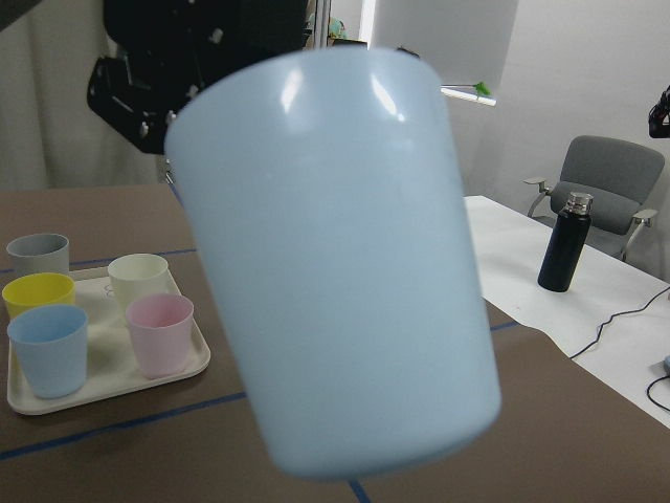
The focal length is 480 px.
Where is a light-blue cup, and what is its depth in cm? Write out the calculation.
Location: (59, 345)
Opposite edges: (47, 305), (47, 397)
Span in the image = 397 - 305 = 92 px
Actual span ≈ 10.1 cm
Distance from the camera = focal length * actual span / span in the image = 480 * 10.1 / 92 = 52.7 cm
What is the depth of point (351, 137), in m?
0.116
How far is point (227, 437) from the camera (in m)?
0.516
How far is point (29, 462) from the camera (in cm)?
46.3
